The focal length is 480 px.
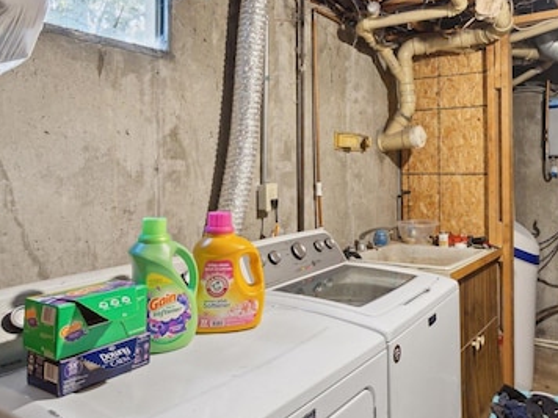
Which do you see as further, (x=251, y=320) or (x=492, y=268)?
(x=492, y=268)

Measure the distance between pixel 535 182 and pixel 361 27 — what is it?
2.09 metres

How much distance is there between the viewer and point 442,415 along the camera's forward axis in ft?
5.07

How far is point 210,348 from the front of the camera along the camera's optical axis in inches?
43.4

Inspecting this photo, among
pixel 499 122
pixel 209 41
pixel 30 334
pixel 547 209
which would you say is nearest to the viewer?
pixel 30 334

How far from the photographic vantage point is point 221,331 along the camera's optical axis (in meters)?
1.20

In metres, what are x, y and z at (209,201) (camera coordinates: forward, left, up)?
(1.94, 0.26, 0.03)

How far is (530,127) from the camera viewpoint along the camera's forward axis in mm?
3666

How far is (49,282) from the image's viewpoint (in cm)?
120

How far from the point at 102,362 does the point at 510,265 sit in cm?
254

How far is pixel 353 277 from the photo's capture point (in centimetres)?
186

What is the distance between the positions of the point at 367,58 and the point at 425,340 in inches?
81.2

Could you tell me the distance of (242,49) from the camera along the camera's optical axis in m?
1.84

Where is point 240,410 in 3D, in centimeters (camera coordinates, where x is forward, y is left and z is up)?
(82, 6, -34)

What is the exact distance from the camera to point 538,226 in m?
3.66

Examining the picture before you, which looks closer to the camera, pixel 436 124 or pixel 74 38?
pixel 74 38

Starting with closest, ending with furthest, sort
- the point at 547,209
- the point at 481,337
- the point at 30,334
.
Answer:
1. the point at 30,334
2. the point at 481,337
3. the point at 547,209

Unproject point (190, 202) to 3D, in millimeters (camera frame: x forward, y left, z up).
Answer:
(1877, 319, 21)

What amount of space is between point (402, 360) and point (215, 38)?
1406 millimetres

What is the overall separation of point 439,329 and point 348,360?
0.62 m

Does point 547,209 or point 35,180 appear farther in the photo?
point 547,209

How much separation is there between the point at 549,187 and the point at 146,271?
3.52 metres

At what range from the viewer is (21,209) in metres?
1.44
